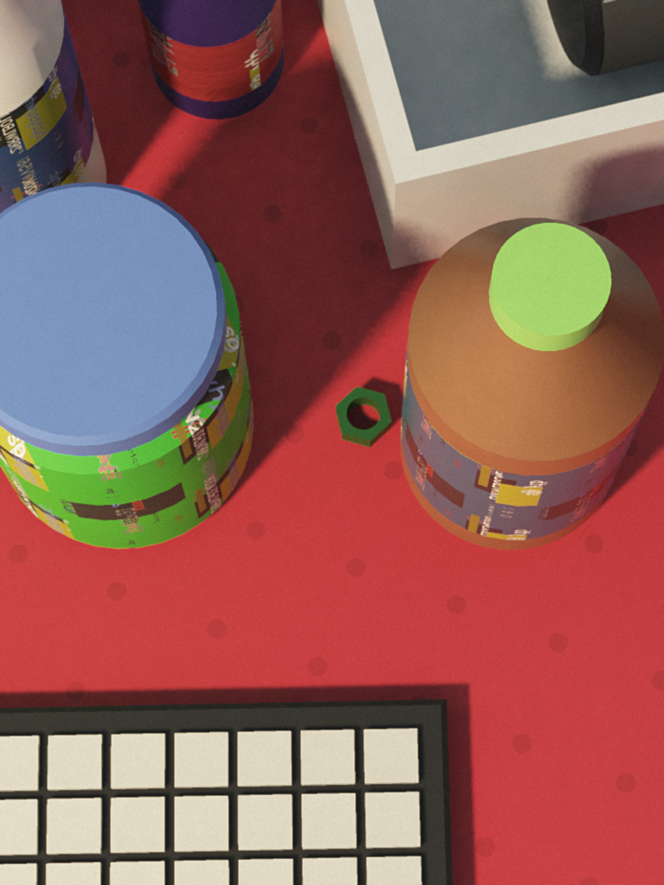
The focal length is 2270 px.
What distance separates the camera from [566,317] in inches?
22.41

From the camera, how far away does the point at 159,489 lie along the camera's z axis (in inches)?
25.66

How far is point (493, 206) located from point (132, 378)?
155 mm

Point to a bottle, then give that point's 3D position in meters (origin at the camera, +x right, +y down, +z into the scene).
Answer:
(526,380), at (0.051, -0.016, 0.592)

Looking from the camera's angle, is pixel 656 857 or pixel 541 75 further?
pixel 541 75

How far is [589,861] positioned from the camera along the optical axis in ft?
2.26

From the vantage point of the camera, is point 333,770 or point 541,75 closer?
point 333,770

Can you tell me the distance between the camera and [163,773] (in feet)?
2.23

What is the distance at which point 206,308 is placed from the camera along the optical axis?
612mm

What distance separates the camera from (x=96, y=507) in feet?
2.16

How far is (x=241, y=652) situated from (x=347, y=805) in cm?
6.1

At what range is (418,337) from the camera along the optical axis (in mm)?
615

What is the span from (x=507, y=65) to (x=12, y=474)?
0.734 ft

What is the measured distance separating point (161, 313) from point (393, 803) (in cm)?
17.0

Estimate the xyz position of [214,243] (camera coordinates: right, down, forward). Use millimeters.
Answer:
(-38, -65, 743)

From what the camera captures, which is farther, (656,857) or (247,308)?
(247,308)

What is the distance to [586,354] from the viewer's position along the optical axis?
0.59 metres

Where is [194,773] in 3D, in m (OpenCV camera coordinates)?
(-0.041, 0.099, 0.681)
